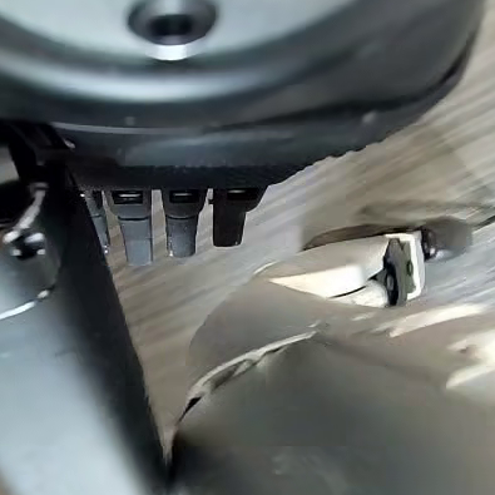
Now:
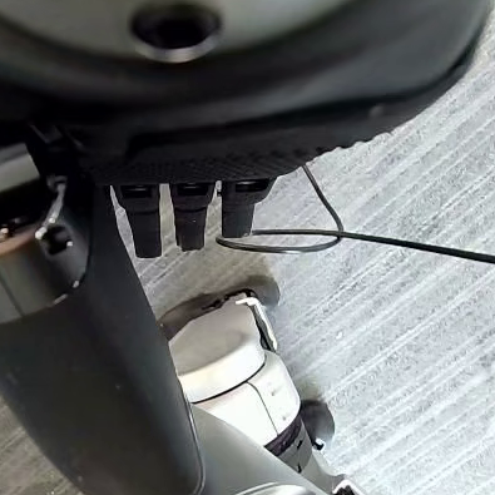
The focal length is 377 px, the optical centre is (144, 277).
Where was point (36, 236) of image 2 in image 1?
moved
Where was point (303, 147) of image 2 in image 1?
on the gripper
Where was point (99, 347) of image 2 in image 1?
on the gripper
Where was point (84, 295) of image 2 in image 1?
on the gripper
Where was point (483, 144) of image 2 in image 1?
out of view
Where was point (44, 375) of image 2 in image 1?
on the gripper
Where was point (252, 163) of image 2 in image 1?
on the gripper
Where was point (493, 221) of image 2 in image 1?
out of view
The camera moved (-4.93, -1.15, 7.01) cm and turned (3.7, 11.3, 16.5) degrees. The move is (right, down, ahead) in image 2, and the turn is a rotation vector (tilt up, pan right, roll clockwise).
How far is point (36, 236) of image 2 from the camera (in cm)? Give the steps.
Match in image 1: it moved, so can't triangulate
Depth by eye ≈ 6.0 cm
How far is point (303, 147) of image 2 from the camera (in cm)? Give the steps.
Match in image 1: it moves with the camera, so can't triangulate
Depth by eye ≈ 6.2 cm
